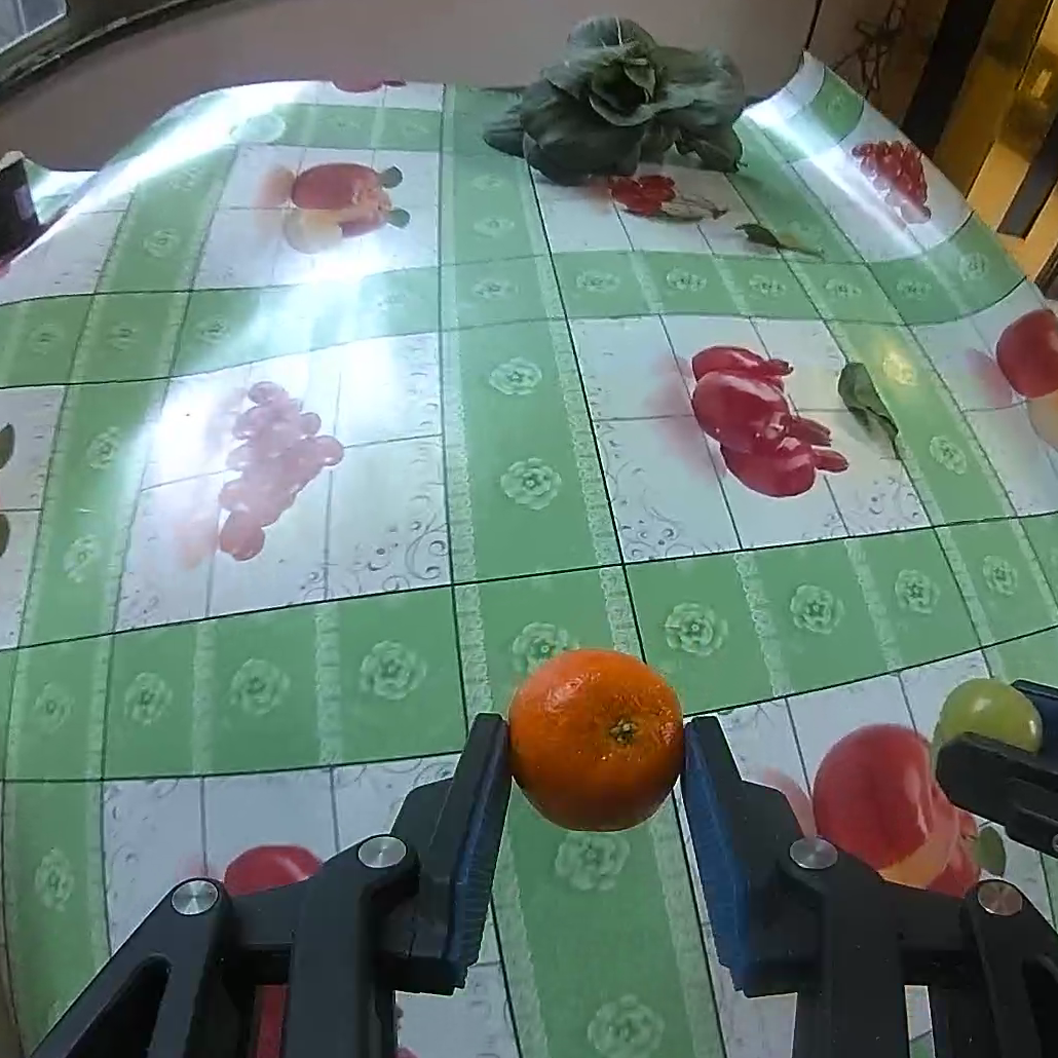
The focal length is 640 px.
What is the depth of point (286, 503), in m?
0.227
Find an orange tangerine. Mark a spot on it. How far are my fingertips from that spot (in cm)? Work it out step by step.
Where the fingertips would meet: at (592, 751), depth ≈ 13.1 cm
Orange tangerine: at (598, 737), depth ≈ 11.1 cm
Ahead = object depth - fingertip depth = 11.1 - 13.1 = -2.0 cm
Right of the fingertips ≈ 0.1 cm
Down from the fingertips ≈ -0.8 cm
Distance = sqrt(ahead^2 + right^2 + down^2) = sqrt((-2.0)^2 + 0.1^2 + (-0.8)^2) = 2.2 cm
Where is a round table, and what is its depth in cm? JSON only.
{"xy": [496, 407], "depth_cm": 25.7}
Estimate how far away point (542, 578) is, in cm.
22.3
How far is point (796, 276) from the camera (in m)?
0.329
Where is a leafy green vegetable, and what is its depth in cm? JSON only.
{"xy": [631, 101], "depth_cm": 32.2}
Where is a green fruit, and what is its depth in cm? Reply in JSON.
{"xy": [988, 709], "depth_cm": 12.4}
